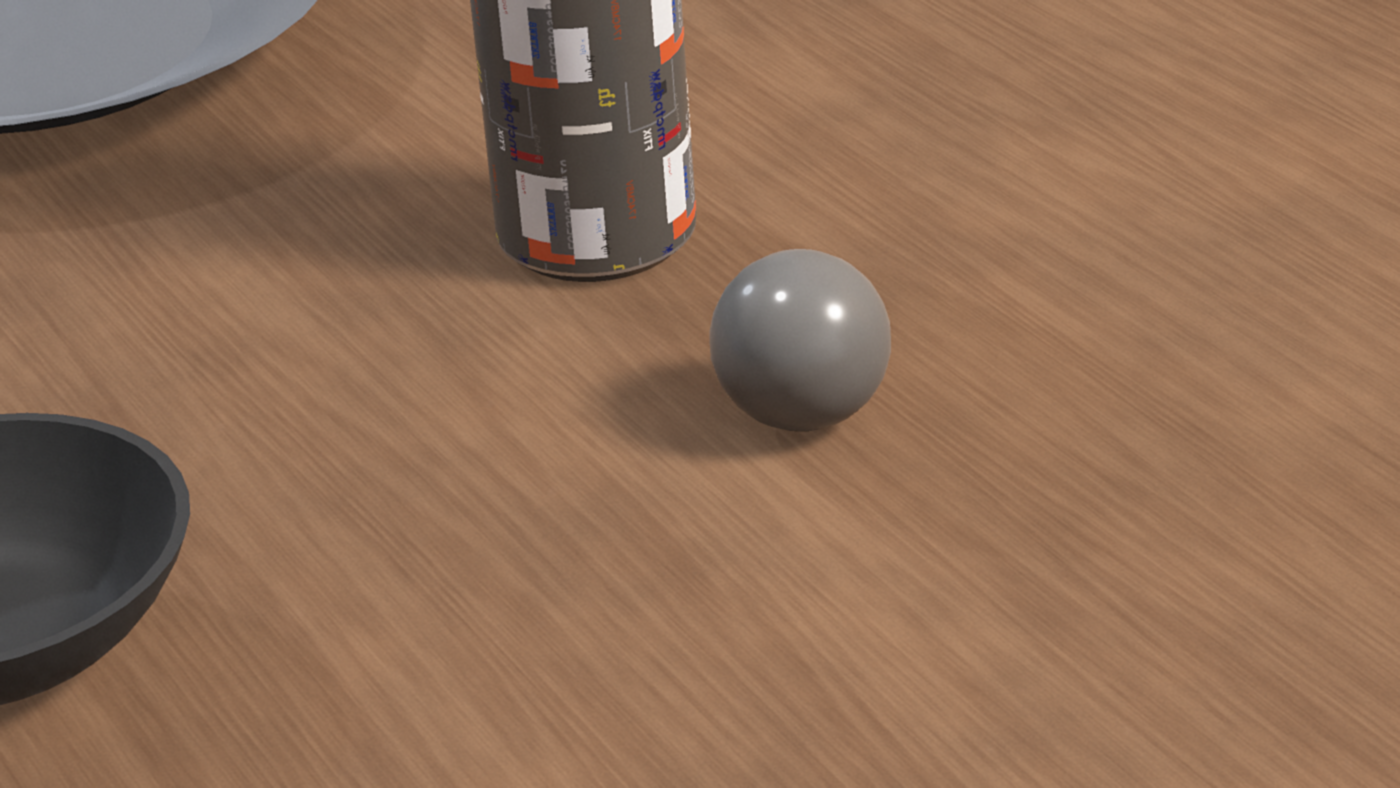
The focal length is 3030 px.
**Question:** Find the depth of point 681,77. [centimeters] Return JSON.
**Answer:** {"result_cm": 77}

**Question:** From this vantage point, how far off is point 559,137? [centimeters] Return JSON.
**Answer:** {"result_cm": 76}

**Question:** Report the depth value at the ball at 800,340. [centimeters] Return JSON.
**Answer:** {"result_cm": 69}

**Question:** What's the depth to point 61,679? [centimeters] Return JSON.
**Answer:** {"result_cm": 63}

